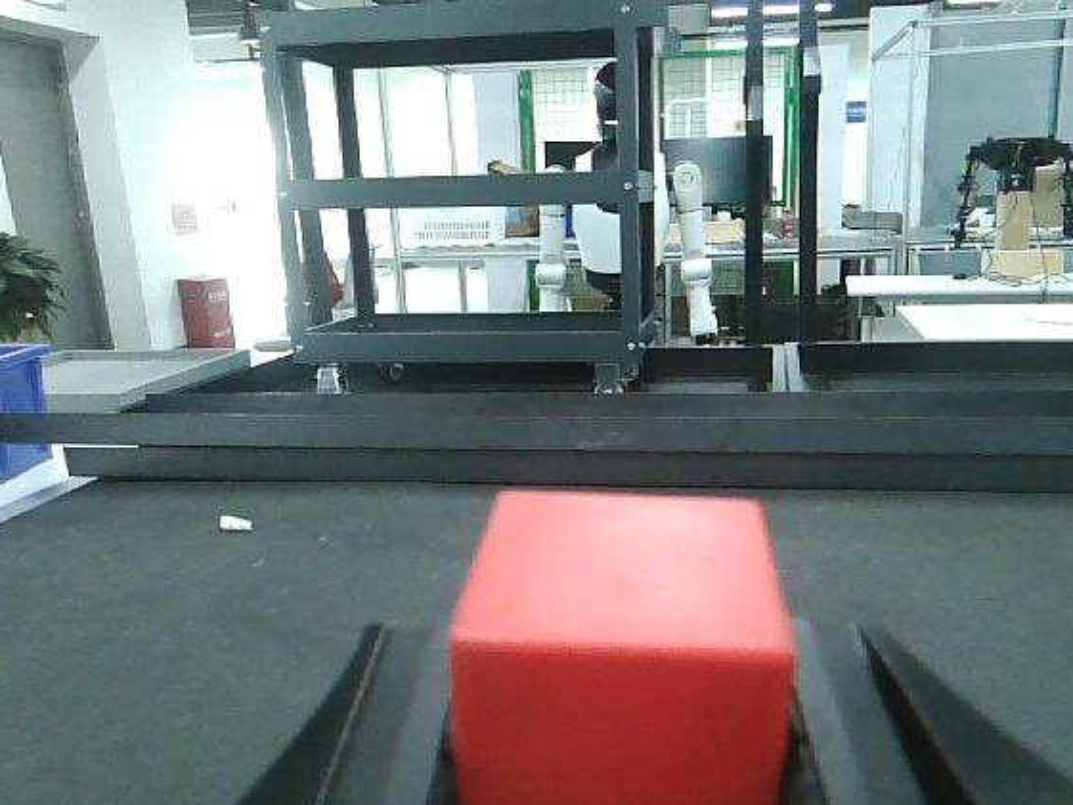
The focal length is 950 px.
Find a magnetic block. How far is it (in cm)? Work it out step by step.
Pixel: (622, 645)
Opposite edges: (455, 690), (791, 708)
Apparent size = sqrt((791 - 455)^2 + (708 - 690)^2) = 336 px
Physical size ≈ 3.1 cm
Distance from the camera = focal length * physical size / apparent size = 950 * 3.1 / 336 = 8.8 cm
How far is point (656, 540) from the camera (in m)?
0.100
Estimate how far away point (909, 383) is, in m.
1.824
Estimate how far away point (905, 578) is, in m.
0.774
